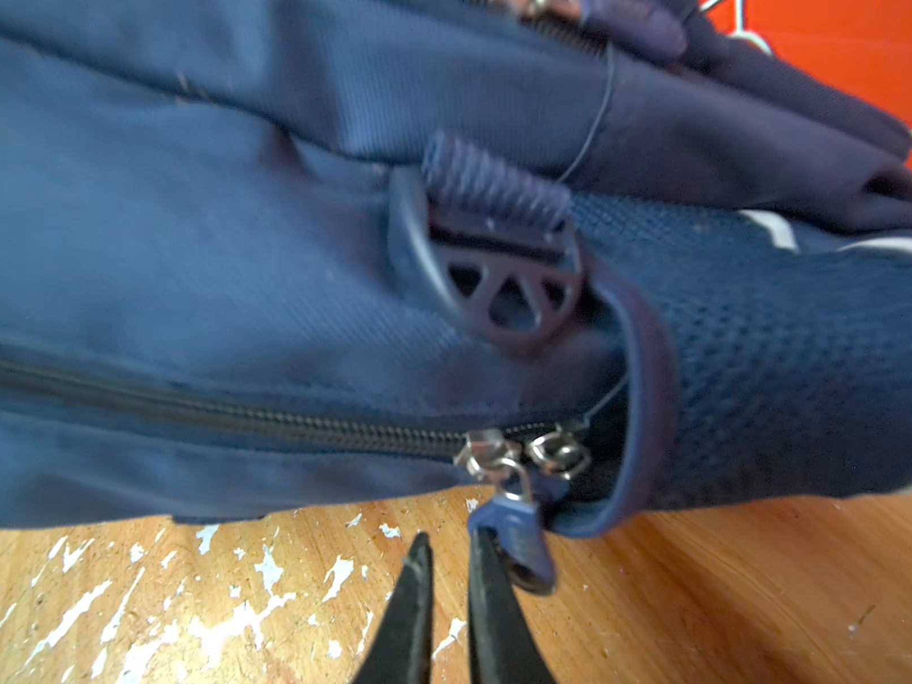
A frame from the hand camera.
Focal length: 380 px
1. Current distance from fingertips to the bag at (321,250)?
about 7.3 centimetres
